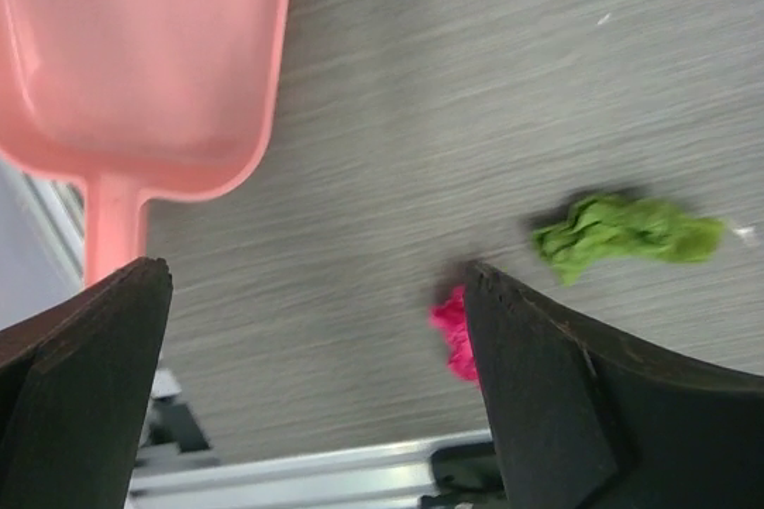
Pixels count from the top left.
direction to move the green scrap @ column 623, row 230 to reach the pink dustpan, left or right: left
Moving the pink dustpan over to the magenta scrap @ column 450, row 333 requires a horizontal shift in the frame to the right.
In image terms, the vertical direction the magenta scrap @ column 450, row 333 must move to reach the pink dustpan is up.
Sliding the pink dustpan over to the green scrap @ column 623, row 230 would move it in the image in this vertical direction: down.
